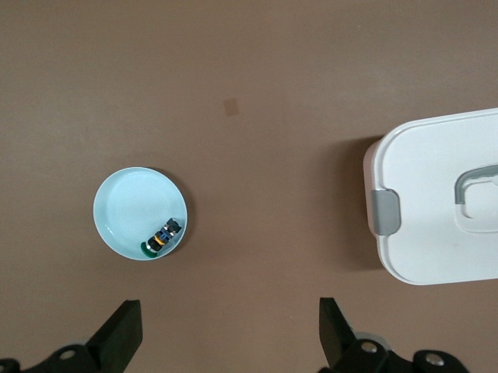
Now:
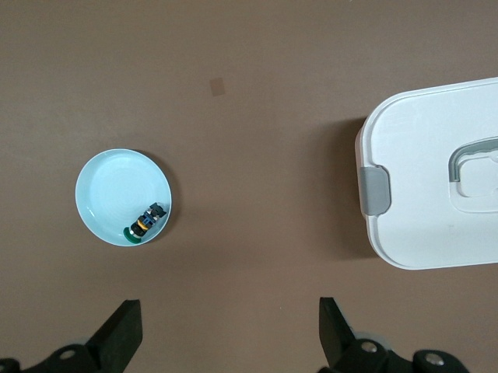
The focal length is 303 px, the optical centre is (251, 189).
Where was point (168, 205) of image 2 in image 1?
[183, 220]
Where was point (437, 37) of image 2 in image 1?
[441, 62]
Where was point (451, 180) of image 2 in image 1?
[457, 202]
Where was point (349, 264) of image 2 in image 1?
[357, 275]
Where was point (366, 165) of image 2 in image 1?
[377, 188]
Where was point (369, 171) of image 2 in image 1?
[380, 194]
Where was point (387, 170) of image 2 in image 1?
[397, 194]
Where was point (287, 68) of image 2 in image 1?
[298, 90]
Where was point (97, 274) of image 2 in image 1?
[114, 286]
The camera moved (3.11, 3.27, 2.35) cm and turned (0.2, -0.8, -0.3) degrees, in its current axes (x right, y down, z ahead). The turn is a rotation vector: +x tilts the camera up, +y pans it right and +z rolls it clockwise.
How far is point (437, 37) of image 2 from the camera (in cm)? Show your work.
In image 1: (441, 62)
Lens distortion: small
With the camera's turn undone = (441, 62) rotated by (-0.2, 0.8, 0.3) degrees = (447, 63)
Disparity in y = 63 - 37 = 26 px
Pixels from centre = 63 - 189 = -126 px
Depth = (focal length * move down - pixels from centre * move ahead) / disparity = (303 * 3.27 - (-126) * 2.35) / 26 = (990.81 - (-296.1)) / 26 = 1286.91 / 26 = 49.5 cm
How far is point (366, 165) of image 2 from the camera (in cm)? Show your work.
In image 1: (377, 188)
Lens distortion: small
With the camera's turn undone = (377, 188) rotated by (-0.2, 0.8, 0.3) degrees = (382, 190)
Disparity in y = 190 - 165 = 25 px
Pixels from centre = 190 - 189 = 1 px
Depth = (focal length * move down - pixels from centre * move ahead) / disparity = (303 * 3.27 - 1 * 2.35) / 25 = (990.81 - 2.35) / 25 = 988.46 / 25 = 39.5 cm
